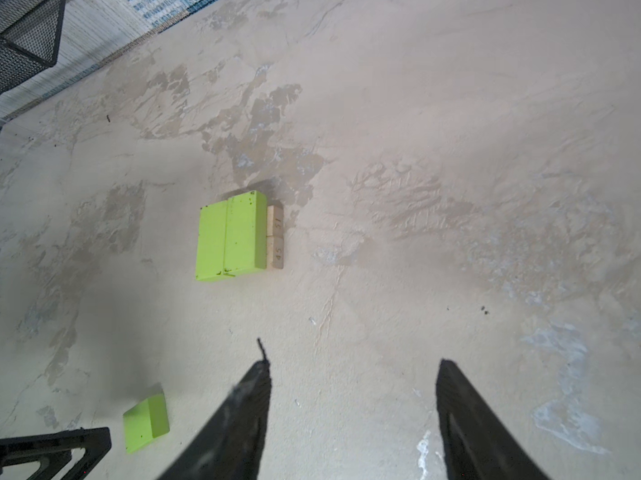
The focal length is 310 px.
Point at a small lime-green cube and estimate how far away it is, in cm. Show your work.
Pixel: (146, 416)
Edge pixels: (135, 405), (155, 438)
Apparent span = sqrt((155 - 135)^2 + (438 - 405)^2) = 39 px
Real span ≈ 3.2 cm
Depth = focal length * real span / apparent span = 310 * 3.2 / 39 = 25.4 cm
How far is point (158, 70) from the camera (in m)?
0.413
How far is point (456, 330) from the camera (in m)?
0.196
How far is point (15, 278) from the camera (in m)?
0.408
